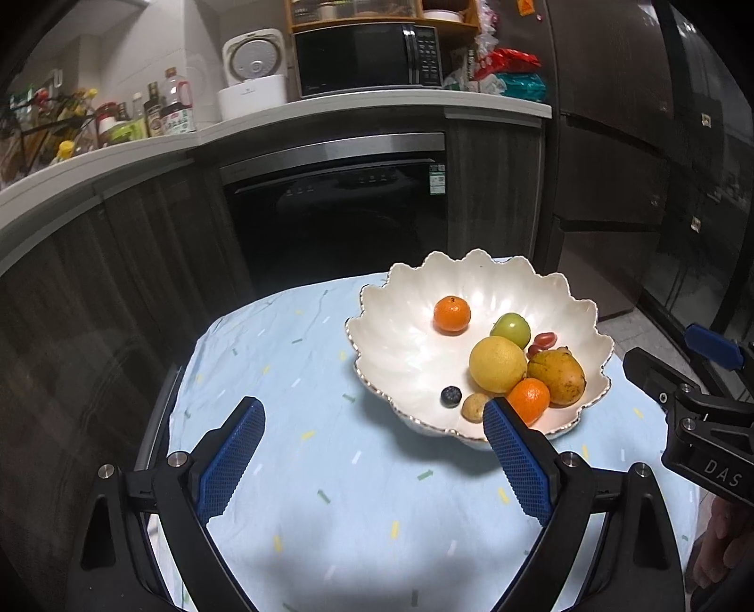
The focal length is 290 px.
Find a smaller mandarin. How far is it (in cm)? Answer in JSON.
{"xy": [451, 311], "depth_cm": 33.6}
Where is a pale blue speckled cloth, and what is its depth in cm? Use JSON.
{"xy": [349, 511], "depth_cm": 20.2}
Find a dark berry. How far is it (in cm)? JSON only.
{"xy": [451, 394], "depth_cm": 26.7}
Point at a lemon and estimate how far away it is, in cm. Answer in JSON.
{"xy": [495, 360], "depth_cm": 24.8}
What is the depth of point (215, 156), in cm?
56.6
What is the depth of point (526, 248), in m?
0.866
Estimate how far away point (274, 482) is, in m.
0.223
